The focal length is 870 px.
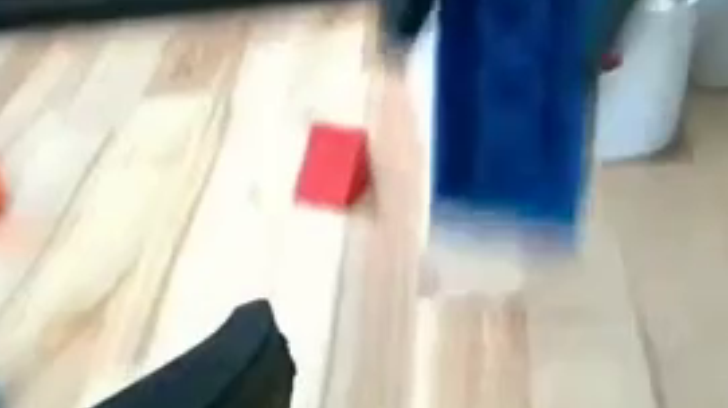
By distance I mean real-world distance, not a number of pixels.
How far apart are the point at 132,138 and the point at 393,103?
0.484ft

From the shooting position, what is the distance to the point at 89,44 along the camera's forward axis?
0.604m

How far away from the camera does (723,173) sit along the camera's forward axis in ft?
1.291

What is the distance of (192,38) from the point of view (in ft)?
1.935

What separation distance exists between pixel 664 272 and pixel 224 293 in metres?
0.188

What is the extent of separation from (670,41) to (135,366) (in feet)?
0.869

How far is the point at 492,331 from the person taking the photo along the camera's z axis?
341 millimetres

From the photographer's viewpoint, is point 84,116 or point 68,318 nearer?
point 68,318

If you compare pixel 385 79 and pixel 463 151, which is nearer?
pixel 463 151

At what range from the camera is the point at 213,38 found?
1.919ft

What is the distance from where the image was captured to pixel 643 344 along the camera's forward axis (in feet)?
1.059

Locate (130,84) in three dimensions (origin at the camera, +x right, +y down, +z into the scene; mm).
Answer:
(-143, -74, 550)

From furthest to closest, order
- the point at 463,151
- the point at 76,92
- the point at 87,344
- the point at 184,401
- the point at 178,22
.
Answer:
1. the point at 178,22
2. the point at 76,92
3. the point at 87,344
4. the point at 463,151
5. the point at 184,401

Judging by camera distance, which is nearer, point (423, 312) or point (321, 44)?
point (423, 312)

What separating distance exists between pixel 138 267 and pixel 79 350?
0.051 meters

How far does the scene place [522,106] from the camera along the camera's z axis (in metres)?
0.188

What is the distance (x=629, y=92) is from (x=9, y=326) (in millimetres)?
292

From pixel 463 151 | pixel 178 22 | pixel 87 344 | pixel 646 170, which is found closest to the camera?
pixel 463 151

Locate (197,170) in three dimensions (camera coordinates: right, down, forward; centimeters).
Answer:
(-8.6, -1.8, 46.5)

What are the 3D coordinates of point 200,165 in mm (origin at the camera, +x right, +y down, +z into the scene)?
(-85, -21, 467)

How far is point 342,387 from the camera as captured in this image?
0.332m

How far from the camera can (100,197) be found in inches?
18.04

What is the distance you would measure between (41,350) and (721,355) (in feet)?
0.899
